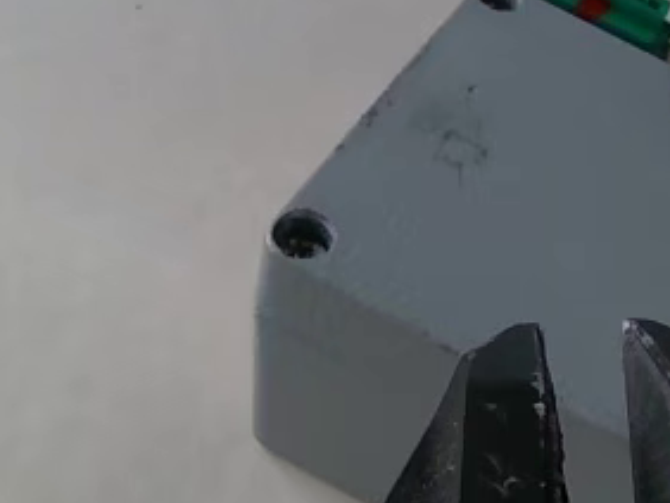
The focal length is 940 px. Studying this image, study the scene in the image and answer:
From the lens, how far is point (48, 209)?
191mm

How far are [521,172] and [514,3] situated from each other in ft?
0.14

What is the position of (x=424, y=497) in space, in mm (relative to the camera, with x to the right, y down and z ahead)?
(7, 19, 72)

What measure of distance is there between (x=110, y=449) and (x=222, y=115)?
0.08 m

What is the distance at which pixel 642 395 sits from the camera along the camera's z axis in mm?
84

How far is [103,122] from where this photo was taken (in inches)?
8.08

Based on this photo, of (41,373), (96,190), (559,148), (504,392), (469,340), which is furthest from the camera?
(96,190)

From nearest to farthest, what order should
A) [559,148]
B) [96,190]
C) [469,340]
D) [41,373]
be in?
[469,340] → [559,148] → [41,373] → [96,190]

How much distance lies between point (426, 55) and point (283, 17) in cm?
8.8

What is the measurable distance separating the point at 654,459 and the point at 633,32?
0.578 ft

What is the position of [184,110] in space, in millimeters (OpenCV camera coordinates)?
(-32, -30, 210)

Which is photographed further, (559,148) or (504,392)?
(559,148)

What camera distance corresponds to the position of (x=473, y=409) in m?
0.07

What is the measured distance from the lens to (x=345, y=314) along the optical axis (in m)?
0.13

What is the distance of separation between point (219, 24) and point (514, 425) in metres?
0.17

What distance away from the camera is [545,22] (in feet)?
0.53

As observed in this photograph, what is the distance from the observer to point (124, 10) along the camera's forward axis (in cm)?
22.6

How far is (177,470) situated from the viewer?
16.2 cm

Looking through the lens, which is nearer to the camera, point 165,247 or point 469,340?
point 469,340

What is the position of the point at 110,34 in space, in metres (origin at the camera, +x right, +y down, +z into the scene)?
(-0.049, -0.048, 0.221)

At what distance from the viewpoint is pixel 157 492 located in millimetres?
160
